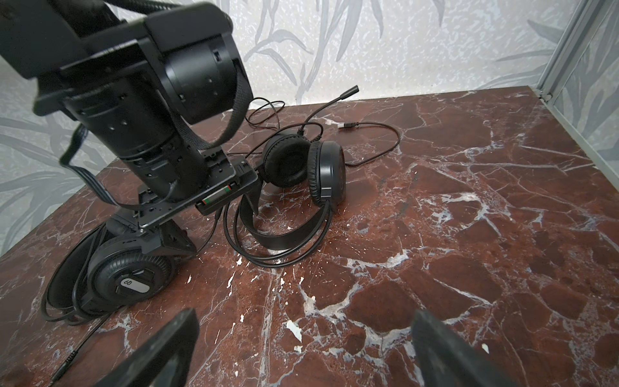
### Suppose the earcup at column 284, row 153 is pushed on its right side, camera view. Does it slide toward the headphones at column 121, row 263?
yes

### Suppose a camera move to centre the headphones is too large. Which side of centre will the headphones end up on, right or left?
right

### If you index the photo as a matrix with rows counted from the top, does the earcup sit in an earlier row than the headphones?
yes

